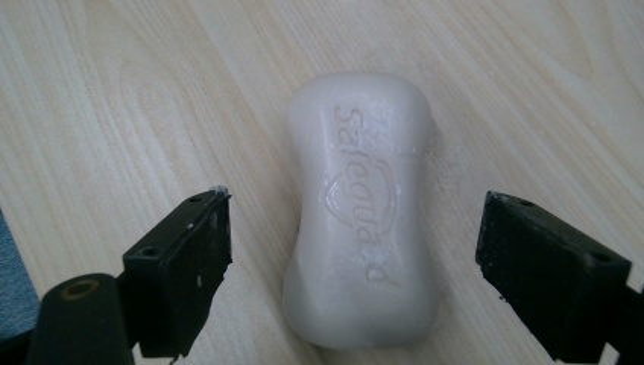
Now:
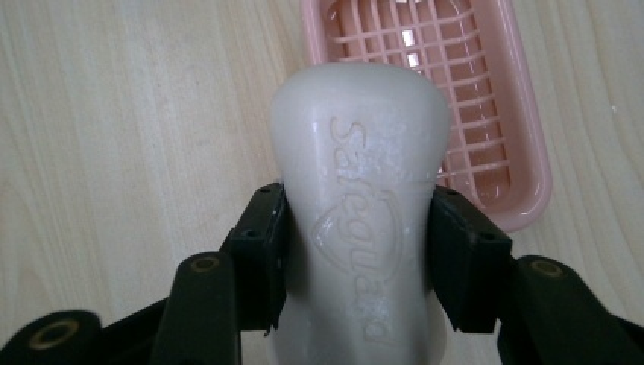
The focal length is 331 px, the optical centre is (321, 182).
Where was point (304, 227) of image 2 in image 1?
moved
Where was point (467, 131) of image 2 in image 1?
out of view
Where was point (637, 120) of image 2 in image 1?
out of view
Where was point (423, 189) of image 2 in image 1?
moved
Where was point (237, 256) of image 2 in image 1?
on the gripper
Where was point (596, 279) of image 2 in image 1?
out of view
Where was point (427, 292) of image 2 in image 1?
on the gripper
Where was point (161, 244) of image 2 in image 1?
out of view
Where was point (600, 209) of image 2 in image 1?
out of view
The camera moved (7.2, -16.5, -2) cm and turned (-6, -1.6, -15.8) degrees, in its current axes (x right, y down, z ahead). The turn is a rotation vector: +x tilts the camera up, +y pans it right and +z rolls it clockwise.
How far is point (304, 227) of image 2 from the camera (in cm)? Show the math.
Same point in image 1: it moved, so can't triangulate
Depth: about 7.2 cm
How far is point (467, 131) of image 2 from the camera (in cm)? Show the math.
Same point in image 1: out of view, so can't triangulate
Depth: about 14.7 cm
